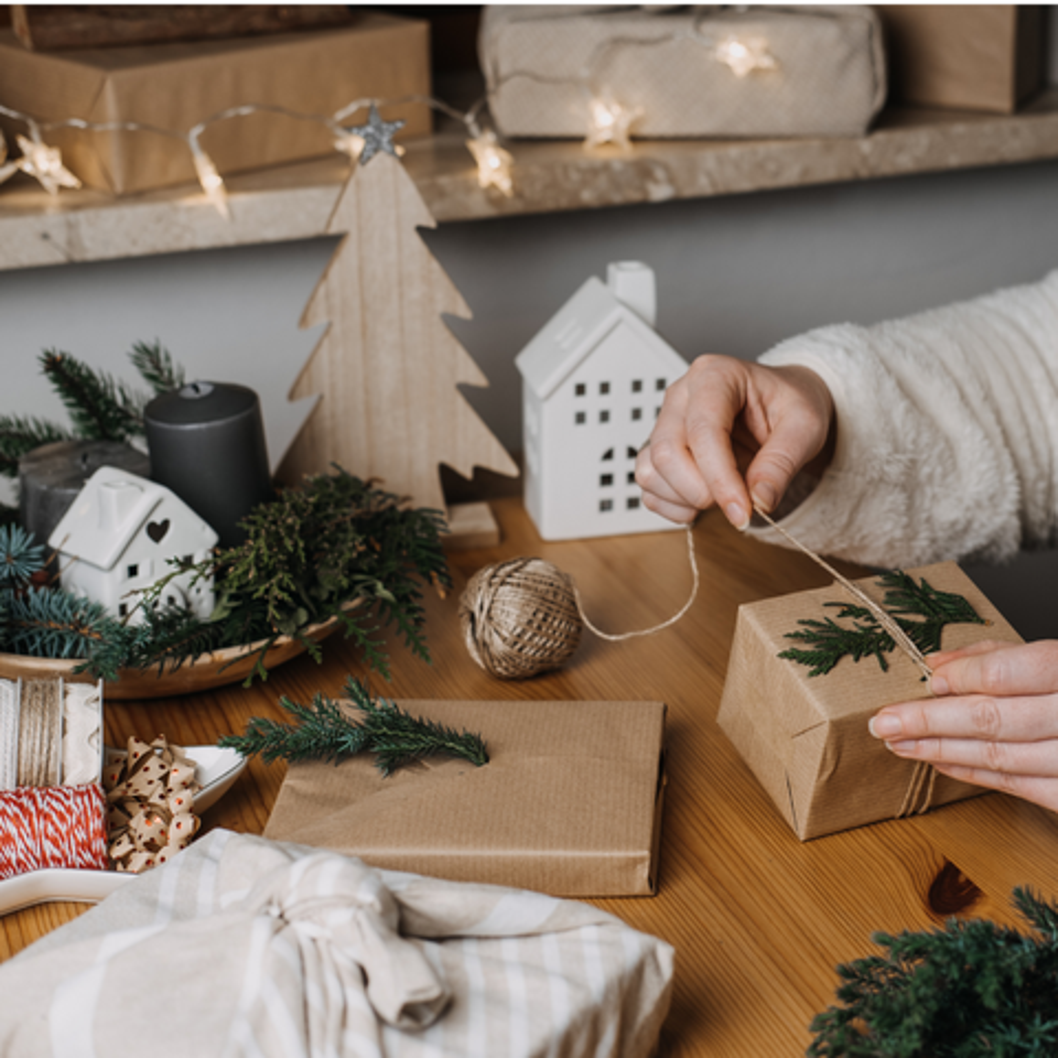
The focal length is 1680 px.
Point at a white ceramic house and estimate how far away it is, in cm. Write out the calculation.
Pixel: (594, 406)
Endpoints: (574, 538), (618, 263)
Span in the image = sqrt((618 - 574)^2 + (538 - 263)^2) = 278 px
Physical span ≈ 21.0 cm
Distance = focal length * physical span / span in the image = 1680 * 21.0 / 278 = 126.9 cm
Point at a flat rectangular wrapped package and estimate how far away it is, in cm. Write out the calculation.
Pixel: (508, 803)
Endpoints: (274, 812), (662, 790)
Span in the image = sqrt((662 - 274)^2 + (812 - 790)^2) = 389 px
Physical span ≈ 20.9 cm
Distance = focal length * physical span / span in the image = 1680 * 20.9 / 389 = 90.3 cm
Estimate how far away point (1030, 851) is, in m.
0.917
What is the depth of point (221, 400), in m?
1.096
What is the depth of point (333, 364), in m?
1.254
